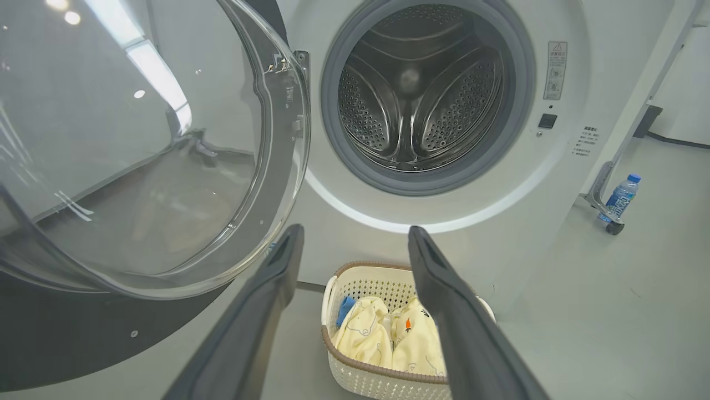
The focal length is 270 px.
The surface at <586, 45> appears at a camera distance of 35.0cm.
Comparing how far the surface at <555, 219> and the surface at <99, 333> are from the camera, the farther is the surface at <555, 219>.
The surface at <274, 153> and the surface at <586, 45> sit about 43.9cm from each other.
Depth comparison of the surface at <105, 307> and the surface at <274, 153>: the farther is the surface at <274, 153>.
